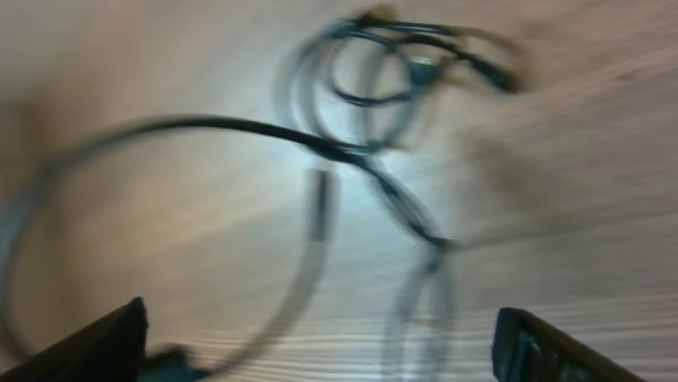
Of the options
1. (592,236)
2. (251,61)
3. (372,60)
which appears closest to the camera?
(592,236)

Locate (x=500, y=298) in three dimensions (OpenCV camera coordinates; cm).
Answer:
(12.1, 8.0, 31.5)

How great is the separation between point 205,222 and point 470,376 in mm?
337

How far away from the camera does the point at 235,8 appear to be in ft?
1.416

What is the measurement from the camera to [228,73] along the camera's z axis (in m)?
0.450

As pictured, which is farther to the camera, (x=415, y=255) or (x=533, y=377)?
(x=415, y=255)

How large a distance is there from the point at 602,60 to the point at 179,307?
21.38 inches

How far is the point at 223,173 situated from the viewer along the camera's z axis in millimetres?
477

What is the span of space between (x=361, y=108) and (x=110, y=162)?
0.462 meters

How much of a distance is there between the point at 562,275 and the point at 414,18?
0.219 meters

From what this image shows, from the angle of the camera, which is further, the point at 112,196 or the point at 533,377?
the point at 112,196

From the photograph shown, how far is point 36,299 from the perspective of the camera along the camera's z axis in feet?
2.472

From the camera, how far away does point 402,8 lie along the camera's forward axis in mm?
327

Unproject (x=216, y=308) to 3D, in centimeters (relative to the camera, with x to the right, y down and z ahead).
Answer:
(-15.3, 14.6, 51.4)

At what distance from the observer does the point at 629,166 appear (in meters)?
0.259

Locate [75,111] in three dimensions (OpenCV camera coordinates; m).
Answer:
(-0.447, -0.135, 0.676)

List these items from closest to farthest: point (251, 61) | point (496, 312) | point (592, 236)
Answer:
point (592, 236)
point (496, 312)
point (251, 61)

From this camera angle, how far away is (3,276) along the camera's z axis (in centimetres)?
72.3

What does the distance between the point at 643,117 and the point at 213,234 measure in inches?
16.98

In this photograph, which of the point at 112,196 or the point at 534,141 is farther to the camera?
the point at 112,196

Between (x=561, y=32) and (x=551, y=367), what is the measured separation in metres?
0.258

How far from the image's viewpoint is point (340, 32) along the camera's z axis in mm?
362

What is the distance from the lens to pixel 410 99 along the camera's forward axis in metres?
0.334
